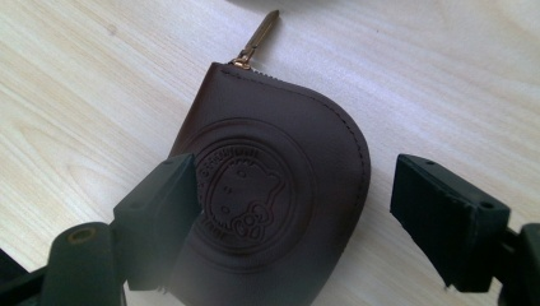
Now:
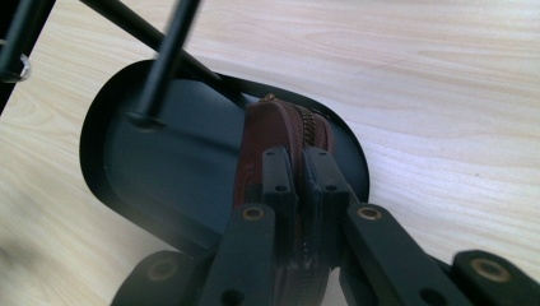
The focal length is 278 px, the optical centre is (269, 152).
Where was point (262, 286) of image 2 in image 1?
on the gripper
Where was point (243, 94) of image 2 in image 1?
out of view
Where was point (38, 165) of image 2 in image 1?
out of view
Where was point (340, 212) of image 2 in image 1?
on the gripper
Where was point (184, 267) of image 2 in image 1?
on the gripper
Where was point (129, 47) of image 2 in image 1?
out of view
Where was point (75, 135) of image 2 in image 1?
out of view
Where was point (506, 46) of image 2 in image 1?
out of view
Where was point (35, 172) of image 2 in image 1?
out of view
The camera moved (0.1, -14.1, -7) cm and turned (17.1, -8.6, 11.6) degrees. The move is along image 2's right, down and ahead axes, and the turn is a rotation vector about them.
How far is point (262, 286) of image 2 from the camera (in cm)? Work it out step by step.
Same point in image 1: it moves with the camera, so can't triangulate
Estimated depth ≈ 5.0 cm
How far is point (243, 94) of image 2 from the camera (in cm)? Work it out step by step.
Same point in image 1: out of view, so can't triangulate
Estimated depth ≈ 26.4 cm
